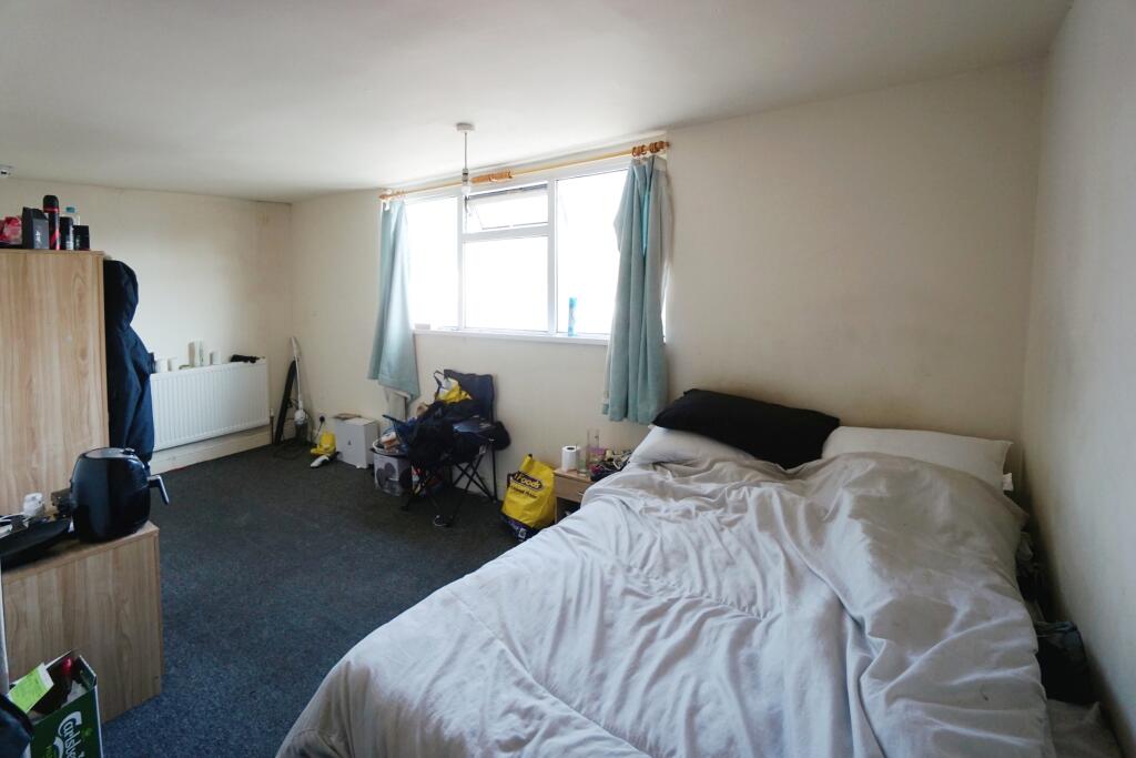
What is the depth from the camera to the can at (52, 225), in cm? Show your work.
Edges: (50, 194), (50, 249)
True span across the line of sight ≈ 22.4 cm
Span in the image = 249 - 194 = 55 px
Focal length ≈ 470 px
Depth = focal length × true span / span in the image = 470 × 22.4 / 55 = 191.4 cm
